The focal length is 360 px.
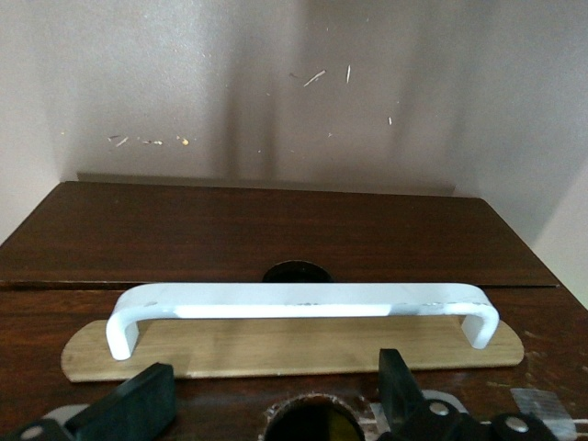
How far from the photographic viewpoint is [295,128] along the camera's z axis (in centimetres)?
25.8

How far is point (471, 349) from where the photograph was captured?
0.167 metres

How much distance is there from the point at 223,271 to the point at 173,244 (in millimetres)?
38

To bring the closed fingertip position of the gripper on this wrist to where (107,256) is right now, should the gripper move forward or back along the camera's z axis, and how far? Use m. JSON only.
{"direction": "forward", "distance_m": 0.031}

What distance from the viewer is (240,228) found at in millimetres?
228

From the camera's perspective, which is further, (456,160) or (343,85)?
(456,160)

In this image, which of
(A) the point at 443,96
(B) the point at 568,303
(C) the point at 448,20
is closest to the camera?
(B) the point at 568,303

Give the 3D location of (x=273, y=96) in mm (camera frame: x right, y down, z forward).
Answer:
(-16, -88, 244)

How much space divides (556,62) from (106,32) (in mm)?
299

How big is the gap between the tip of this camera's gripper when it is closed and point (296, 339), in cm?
1.3

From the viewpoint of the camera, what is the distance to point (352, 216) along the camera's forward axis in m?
0.253

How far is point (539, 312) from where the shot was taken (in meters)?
0.195

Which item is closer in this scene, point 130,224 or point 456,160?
point 130,224

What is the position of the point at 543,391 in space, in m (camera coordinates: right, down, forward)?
(0.109, 0.074, 0.156)

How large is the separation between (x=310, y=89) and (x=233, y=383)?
0.620ft

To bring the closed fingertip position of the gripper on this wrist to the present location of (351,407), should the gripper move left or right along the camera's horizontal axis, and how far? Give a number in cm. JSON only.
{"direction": "right", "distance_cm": 3.3}

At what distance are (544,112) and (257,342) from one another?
0.884 ft

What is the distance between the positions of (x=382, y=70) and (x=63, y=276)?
22.9cm

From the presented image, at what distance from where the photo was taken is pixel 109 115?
242 millimetres

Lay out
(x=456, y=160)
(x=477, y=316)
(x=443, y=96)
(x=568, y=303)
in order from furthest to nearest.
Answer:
(x=456, y=160) → (x=443, y=96) → (x=568, y=303) → (x=477, y=316)

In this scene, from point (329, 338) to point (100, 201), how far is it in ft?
0.589

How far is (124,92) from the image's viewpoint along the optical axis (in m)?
0.234

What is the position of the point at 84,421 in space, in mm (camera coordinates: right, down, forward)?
(-60, 56, 100)

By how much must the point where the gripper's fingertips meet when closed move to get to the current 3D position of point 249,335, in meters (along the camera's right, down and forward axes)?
(-0.012, -0.010, 0.001)

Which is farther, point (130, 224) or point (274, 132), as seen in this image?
point (274, 132)

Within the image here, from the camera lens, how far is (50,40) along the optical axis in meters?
0.214

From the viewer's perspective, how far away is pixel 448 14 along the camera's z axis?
0.735ft
